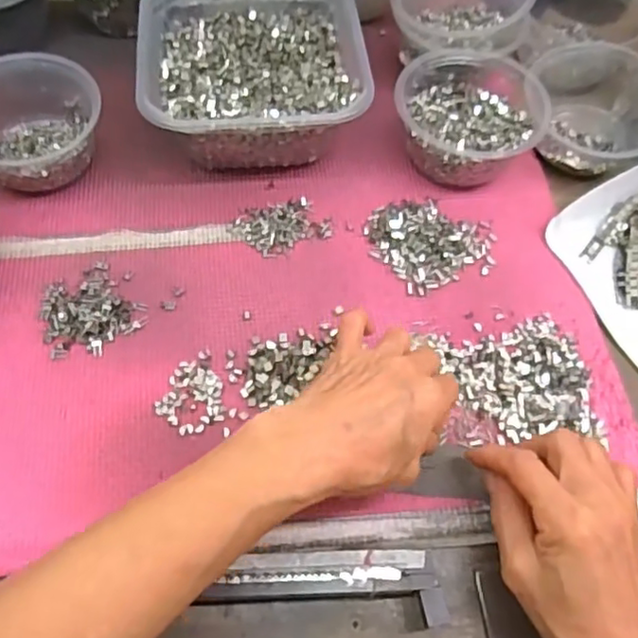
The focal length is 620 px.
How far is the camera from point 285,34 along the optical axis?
1.722 ft

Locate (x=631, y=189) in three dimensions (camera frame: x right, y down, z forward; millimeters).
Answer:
(246, -102, 491)

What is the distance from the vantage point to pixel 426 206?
0.49 m

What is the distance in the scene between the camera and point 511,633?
0.36 metres

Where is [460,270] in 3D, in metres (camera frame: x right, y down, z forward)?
(0.106, -0.037, 0.466)

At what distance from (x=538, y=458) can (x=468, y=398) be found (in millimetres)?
81

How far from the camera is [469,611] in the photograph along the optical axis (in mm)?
369

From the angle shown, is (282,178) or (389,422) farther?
(282,178)

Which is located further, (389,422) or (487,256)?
(487,256)

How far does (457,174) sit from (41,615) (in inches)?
15.50

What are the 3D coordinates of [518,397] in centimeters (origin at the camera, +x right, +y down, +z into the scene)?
(13.2, 5.2, 41.7)

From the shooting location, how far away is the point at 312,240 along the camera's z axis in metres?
0.47

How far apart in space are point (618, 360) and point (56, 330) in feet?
1.29

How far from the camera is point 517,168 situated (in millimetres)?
519

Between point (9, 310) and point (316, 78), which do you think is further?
point (316, 78)

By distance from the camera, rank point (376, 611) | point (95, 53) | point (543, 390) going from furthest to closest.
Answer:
1. point (95, 53)
2. point (543, 390)
3. point (376, 611)

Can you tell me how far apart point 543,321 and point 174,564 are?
0.998 ft

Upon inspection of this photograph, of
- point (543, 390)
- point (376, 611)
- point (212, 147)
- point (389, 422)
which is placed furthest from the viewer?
point (212, 147)

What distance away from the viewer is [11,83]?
0.47 m

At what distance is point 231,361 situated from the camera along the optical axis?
1.384ft

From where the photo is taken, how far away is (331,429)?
1.010 feet

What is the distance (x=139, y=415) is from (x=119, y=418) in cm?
1.3

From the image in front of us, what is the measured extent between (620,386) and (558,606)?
0.582ft
